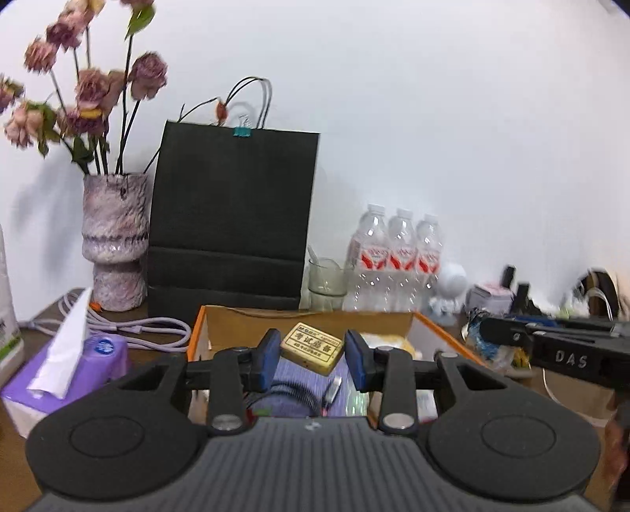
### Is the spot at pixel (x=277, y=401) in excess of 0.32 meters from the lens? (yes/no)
No

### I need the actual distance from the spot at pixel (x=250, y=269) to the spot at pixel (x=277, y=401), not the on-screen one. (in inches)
10.2 inches

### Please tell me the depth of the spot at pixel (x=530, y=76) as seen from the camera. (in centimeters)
54.5 centimeters

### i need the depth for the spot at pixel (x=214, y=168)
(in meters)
0.417 meters

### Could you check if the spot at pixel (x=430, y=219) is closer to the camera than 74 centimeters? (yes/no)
Yes

